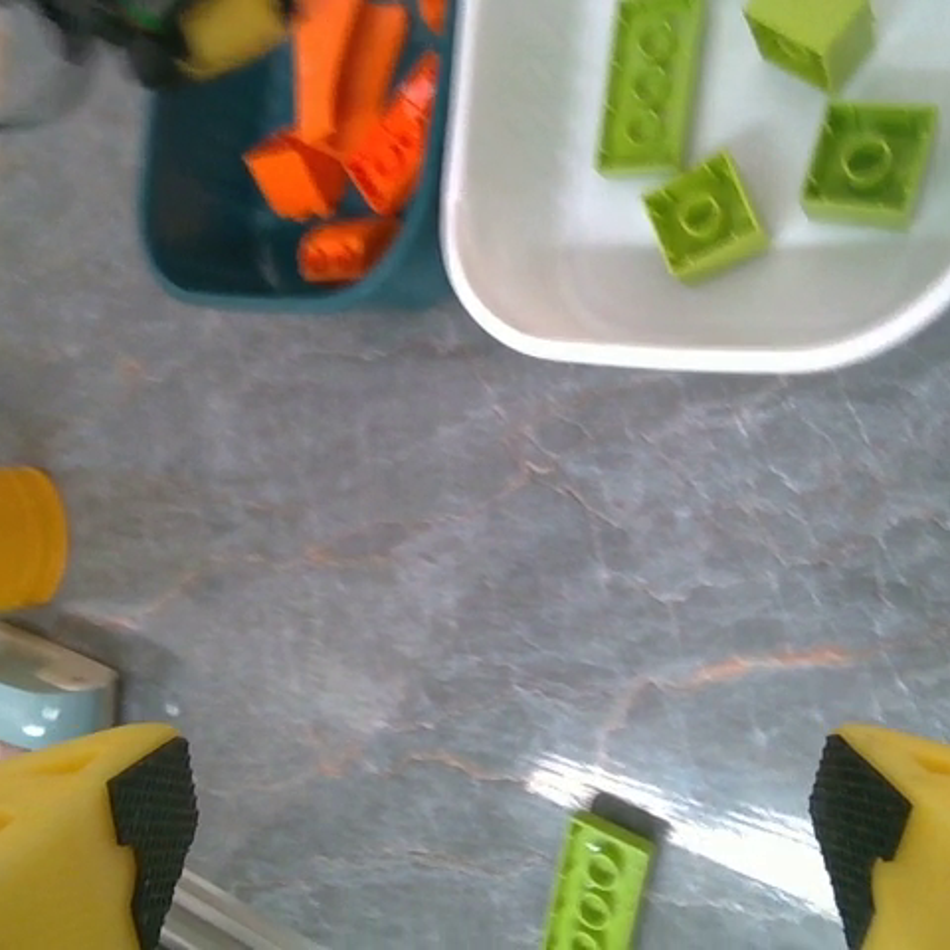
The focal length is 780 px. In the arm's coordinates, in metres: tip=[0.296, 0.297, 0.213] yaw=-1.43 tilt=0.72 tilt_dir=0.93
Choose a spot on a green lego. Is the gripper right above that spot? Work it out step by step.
Green lego: pixel (818, 40)
Going straight down, the gripper lands at: (808, 590)
Offset right in the picture ≈ 0.012 m
Offset up in the picture ≈ 0.168 m
Picture right, in the arm's axes = (cos(yaw), sin(yaw)) = (cos(-1.43), sin(-1.43)) = (0.140, -0.990)
Picture up, in the arm's axes = (-sin(yaw), cos(yaw)) = (0.990, 0.140)
Move = offset right × picture right + offset up × picture up = 0.012 × (0.140, -0.990) + 0.168 × (0.990, 0.140) = (0.168, 0.012) m
New position = tip + move = (0.296, 0.297) + (0.168, 0.012) = (0.464, 0.309) m
Distance to move = √(0.168² + 0.012²) = 0.168 m
Lined up (within 0.02 m)? 0.168 ≥ 0.02, so no
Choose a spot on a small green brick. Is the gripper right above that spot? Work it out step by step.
Small green brick: pixel (703, 216)
Going straight down, the gripper lands at: (808, 590)
Offset right in the picture ≈ -0.028 m
Offset up in the picture ≈ 0.126 m
Picture right, in the arm's axes = (cos(yaw), sin(yaw)) = (cos(-1.43), sin(-1.43)) = (0.140, -0.990)
Picture up, in the arm's axes = (-sin(yaw), cos(yaw)) = (0.990, 0.140)
Move = offset right × picture right + offset up × picture up = -0.028 × (0.140, -0.990) + 0.126 × (0.990, 0.140) = (0.121, 0.045) m
New position = tip + move = (0.296, 0.297) + (0.121, 0.045) = (0.417, 0.342) m
Distance to move = √(0.121² + 0.045²) = 0.129 m
Lined up (within 0.02 m)? 0.129 ≥ 0.02, so no
